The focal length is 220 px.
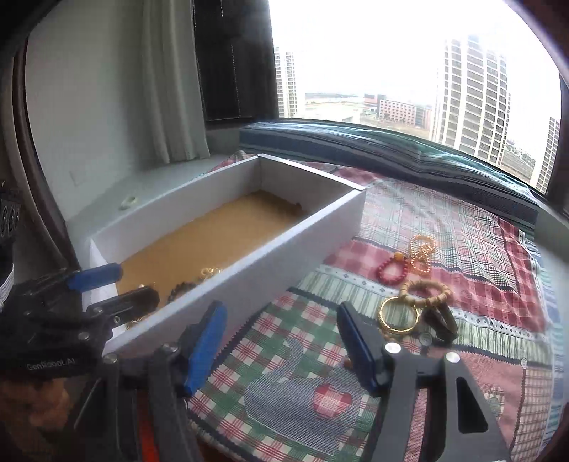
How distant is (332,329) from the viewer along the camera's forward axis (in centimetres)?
27.4

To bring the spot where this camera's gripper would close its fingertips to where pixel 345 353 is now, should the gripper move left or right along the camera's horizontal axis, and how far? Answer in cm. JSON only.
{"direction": "right", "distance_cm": 8.2}

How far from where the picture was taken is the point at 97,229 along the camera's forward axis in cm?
54.2

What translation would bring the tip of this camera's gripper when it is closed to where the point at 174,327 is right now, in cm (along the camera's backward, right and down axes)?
(-7.3, -11.4, 5.1)

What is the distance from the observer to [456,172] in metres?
0.469

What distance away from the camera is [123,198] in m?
0.685

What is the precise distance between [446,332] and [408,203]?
36.3 centimetres

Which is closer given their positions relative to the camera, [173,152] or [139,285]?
[139,285]

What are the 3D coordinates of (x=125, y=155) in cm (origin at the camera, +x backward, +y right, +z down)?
(-84.0, -79.3, -46.0)

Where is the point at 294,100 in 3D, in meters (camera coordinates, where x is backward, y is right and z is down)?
(-0.767, 0.058, -0.603)

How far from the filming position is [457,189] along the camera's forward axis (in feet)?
1.593

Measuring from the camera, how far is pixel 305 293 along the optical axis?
1.059 feet

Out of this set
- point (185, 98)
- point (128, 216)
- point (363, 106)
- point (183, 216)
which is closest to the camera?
point (128, 216)

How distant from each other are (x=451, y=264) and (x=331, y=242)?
252mm

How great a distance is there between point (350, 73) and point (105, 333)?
0.912m

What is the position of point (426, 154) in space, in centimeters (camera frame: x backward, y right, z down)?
(-50.6, 43.8, -27.2)

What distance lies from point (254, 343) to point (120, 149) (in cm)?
112.1

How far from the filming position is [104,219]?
58.3 centimetres

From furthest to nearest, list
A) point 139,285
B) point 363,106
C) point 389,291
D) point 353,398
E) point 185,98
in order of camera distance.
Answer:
point 185,98, point 363,106, point 139,285, point 389,291, point 353,398

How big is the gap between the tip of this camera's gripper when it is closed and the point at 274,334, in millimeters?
166

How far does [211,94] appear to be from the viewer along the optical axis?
890mm

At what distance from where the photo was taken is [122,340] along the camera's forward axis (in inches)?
6.54

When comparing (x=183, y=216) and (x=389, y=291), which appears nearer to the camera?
(x=389, y=291)

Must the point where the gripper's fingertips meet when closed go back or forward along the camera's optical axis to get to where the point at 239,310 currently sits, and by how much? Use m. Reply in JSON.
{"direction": "forward", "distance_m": 0.142}

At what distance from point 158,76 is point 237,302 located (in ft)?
3.360

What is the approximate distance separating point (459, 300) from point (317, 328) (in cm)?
25.1

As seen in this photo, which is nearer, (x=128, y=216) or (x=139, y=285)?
(x=139, y=285)
